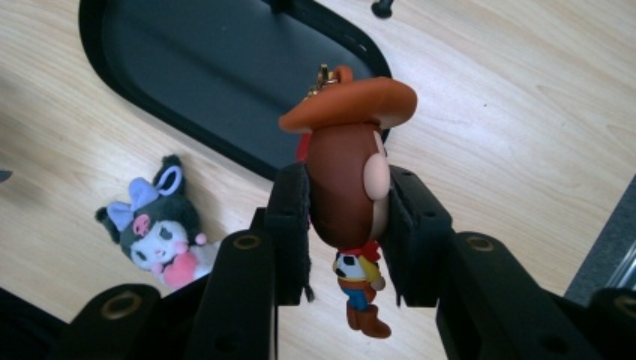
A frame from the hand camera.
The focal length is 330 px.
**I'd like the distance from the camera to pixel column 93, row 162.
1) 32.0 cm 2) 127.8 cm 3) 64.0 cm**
1) 32.0 cm

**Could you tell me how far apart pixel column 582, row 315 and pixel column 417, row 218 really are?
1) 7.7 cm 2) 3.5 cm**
2) 3.5 cm

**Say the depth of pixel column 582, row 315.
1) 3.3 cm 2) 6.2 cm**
2) 6.2 cm

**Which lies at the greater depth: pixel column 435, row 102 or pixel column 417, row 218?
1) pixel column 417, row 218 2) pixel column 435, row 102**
2) pixel column 435, row 102

